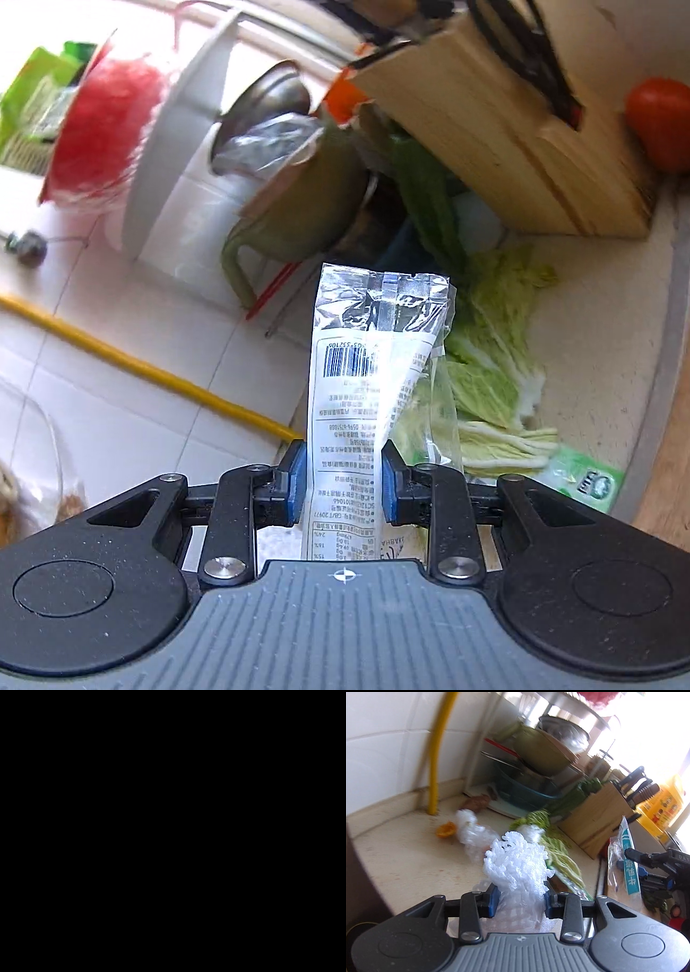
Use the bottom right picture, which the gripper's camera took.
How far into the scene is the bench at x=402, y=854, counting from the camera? The camera is 0.246 metres from the bench at x=402, y=854.
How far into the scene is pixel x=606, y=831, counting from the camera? The camera is 0.458 metres from pixel x=606, y=831.
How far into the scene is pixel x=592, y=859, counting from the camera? The camera is 0.502 metres from pixel x=592, y=859.
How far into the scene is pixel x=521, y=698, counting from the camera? The camera is 0.363 metres from pixel x=521, y=698.
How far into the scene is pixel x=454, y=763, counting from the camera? The camera is 0.371 metres from pixel x=454, y=763.
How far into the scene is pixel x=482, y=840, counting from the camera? The camera is 0.291 metres from pixel x=482, y=840.
